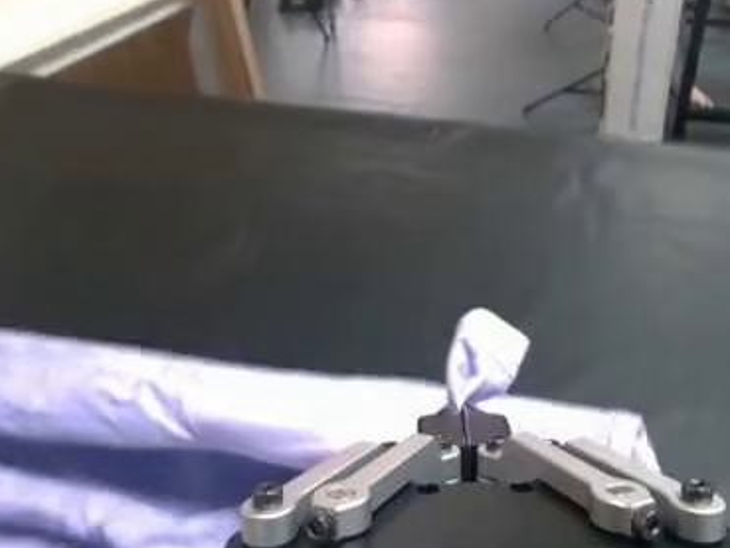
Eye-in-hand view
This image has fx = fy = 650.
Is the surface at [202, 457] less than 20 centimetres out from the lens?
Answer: No
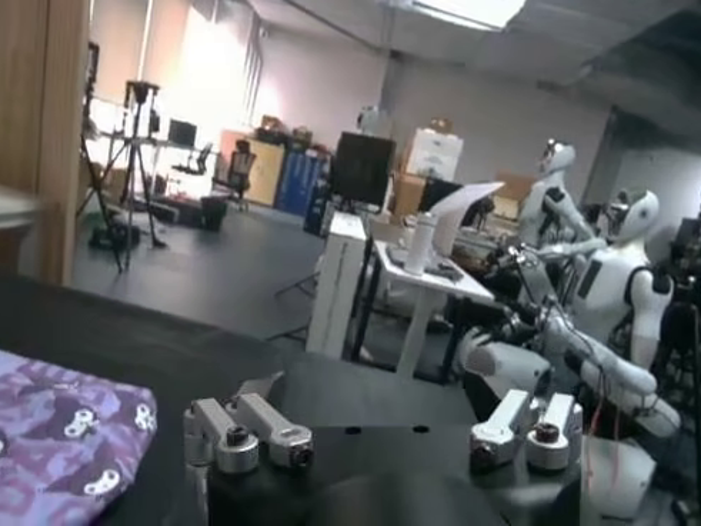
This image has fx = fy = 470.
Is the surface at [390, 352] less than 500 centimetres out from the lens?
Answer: Yes
